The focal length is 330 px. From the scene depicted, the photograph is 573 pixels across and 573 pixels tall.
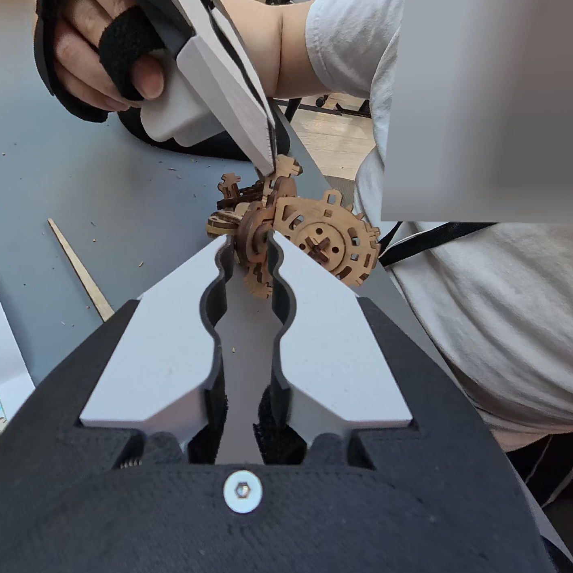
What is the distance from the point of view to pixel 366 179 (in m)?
0.381

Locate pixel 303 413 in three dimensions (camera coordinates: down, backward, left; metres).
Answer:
(0.026, -0.071, -0.003)

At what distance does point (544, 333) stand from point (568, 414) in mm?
84

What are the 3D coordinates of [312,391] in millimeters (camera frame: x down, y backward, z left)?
(22, -71, -5)

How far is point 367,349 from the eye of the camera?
0.082 m

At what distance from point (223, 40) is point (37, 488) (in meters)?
0.195

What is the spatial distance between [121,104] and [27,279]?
0.118 m

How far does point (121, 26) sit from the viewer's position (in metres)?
0.131

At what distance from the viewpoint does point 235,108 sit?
0.140m

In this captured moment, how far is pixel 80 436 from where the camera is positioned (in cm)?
6.0

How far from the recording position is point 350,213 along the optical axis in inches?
6.02

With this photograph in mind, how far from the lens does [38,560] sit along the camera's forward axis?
43mm

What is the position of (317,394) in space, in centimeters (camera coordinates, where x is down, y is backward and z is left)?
(2.2, -7.1, -0.6)

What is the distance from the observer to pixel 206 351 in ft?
0.256

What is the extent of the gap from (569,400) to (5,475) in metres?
0.347

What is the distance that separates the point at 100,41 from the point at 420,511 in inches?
7.85

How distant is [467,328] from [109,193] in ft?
1.018

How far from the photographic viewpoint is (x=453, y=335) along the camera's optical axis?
11.98 inches
